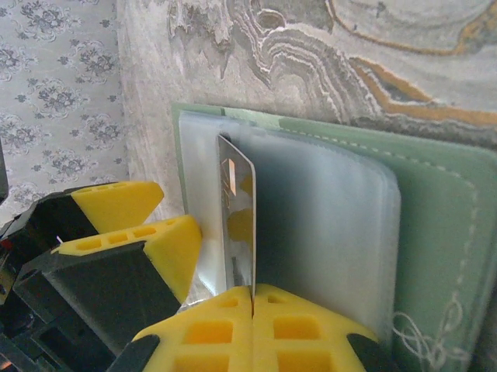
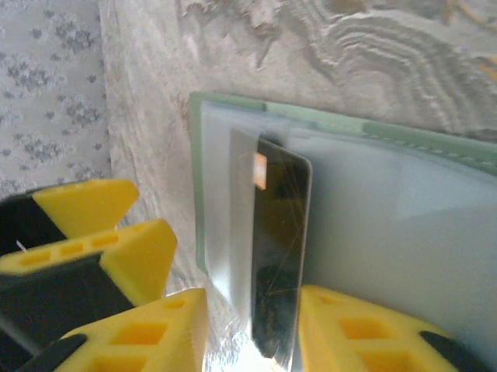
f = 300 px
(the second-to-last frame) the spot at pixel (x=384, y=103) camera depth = 6.2 cm
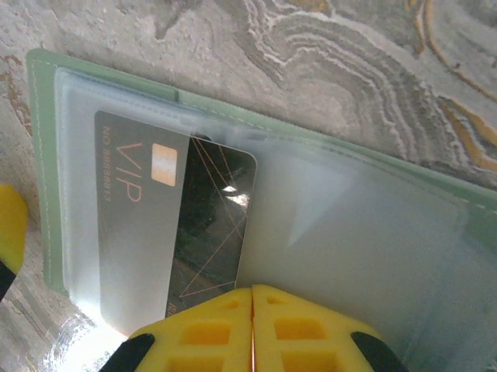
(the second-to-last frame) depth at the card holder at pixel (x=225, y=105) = 14.1 cm
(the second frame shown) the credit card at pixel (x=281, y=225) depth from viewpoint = 10.5 cm
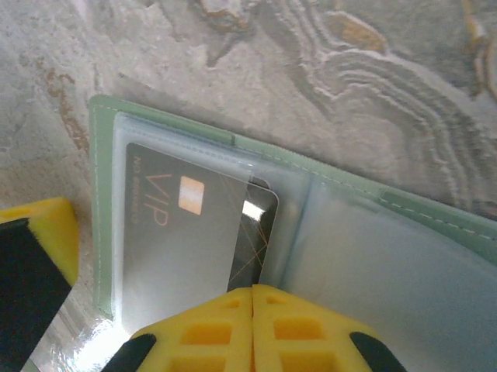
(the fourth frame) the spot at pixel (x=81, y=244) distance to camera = 15.3 cm
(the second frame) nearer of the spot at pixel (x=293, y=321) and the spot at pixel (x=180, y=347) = the spot at pixel (x=180, y=347)
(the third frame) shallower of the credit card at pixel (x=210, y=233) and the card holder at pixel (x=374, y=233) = the card holder
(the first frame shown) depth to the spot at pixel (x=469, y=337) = 5.2 cm
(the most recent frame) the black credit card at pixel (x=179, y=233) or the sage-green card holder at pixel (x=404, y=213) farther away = the black credit card
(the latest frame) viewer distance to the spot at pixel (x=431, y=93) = 6.7 cm
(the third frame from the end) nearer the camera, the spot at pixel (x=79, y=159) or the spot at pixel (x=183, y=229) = the spot at pixel (x=183, y=229)
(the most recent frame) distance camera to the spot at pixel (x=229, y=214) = 9.8 cm
